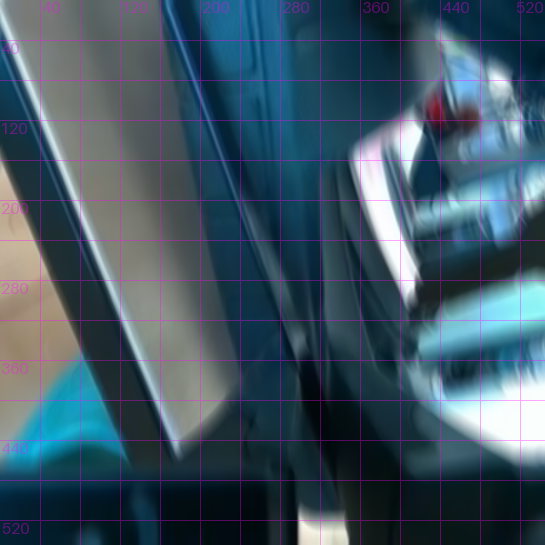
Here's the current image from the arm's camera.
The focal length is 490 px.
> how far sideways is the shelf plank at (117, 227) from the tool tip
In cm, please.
4.7 cm to the left
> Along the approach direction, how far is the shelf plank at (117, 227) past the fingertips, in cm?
2.3 cm
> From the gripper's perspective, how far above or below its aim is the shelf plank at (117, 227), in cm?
2.5 cm up
